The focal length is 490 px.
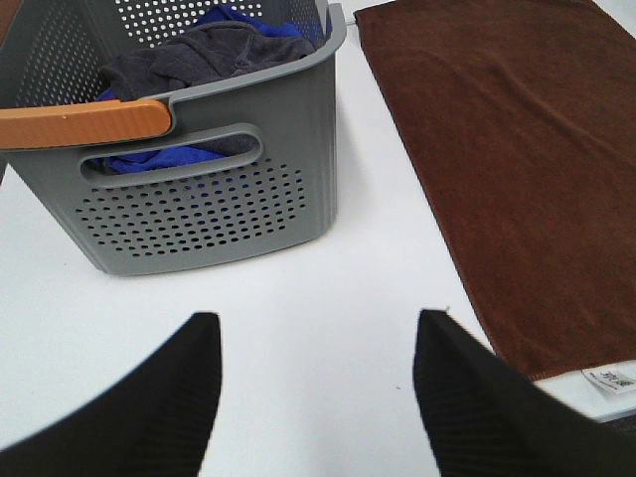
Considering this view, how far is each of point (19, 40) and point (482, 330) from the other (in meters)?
0.442

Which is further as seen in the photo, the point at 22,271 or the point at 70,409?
the point at 22,271

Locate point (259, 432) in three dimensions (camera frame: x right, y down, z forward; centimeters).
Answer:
(-4.0, 15.3, 34.9)

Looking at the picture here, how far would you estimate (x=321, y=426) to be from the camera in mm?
349

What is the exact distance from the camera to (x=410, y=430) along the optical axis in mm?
343

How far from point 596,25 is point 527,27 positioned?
8.7 cm

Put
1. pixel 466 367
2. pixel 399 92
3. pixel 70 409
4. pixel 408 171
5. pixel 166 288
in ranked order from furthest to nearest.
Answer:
pixel 399 92
pixel 408 171
pixel 166 288
pixel 70 409
pixel 466 367

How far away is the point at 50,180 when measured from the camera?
33.8cm

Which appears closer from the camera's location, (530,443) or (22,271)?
(530,443)

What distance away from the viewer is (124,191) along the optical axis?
1.149 ft

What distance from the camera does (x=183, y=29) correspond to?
62.7 cm

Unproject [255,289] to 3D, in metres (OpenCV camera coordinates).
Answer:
(-0.052, 0.064, 0.427)

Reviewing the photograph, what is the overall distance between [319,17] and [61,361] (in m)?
0.340

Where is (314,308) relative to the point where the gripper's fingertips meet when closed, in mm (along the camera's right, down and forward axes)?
(-1, 45, 289)

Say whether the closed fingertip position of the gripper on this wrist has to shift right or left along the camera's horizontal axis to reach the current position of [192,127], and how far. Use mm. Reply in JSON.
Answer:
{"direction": "left", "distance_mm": 78}

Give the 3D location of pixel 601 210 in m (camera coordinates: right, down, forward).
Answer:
(0.260, -0.006, 0.451)

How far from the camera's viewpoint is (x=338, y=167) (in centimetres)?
51.7

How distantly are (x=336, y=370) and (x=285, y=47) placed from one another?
33.0 cm

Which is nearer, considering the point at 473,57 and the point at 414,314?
the point at 414,314

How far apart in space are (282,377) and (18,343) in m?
0.225

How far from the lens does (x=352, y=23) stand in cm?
70.7

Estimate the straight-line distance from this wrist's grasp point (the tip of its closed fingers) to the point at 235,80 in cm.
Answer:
20.9

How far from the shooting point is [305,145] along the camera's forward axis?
0.355 m

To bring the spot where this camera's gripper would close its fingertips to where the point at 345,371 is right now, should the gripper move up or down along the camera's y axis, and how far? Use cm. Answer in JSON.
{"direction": "down", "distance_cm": 8.6}

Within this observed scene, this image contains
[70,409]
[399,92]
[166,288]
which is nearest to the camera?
[70,409]

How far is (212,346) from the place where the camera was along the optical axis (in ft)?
0.361

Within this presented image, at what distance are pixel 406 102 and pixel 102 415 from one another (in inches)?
21.52
